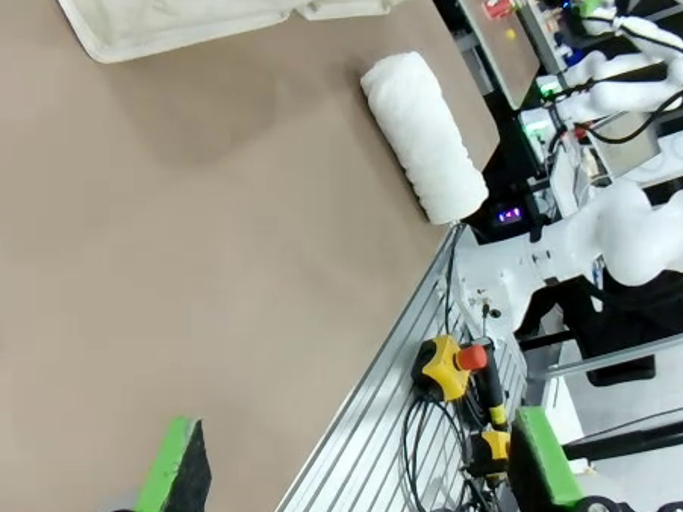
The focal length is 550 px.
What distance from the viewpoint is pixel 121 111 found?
34.8 centimetres

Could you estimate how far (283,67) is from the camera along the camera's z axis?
0.524 m

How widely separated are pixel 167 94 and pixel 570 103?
1.886 metres

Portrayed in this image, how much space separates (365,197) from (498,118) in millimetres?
1498

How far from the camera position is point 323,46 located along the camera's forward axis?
605 mm

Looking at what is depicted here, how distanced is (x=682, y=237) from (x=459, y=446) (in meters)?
0.522

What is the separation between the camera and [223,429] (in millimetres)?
338

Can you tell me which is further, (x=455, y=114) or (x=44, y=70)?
(x=455, y=114)

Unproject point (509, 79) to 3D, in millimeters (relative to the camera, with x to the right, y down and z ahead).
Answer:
(640, -680, 1969)

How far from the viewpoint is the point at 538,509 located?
4.55 inches

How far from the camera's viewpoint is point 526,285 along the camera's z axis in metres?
1.024

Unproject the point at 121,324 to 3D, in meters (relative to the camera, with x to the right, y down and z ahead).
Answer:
(-0.129, 0.040, 0.303)

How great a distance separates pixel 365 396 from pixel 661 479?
2222mm

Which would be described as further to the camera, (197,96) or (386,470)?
(386,470)

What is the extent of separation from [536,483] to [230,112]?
0.391 meters

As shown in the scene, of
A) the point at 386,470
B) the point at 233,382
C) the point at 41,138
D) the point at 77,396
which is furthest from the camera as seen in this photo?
the point at 386,470

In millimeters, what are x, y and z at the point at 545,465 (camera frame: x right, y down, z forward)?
(49, 50, 120)

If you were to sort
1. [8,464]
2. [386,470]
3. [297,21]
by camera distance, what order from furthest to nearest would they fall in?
[386,470] → [297,21] → [8,464]

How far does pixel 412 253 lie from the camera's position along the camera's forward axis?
0.626 meters

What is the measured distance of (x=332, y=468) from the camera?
0.620 m

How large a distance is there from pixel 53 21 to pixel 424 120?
42.1 cm

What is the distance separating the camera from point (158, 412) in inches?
11.98

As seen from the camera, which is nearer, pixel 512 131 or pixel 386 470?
pixel 386 470
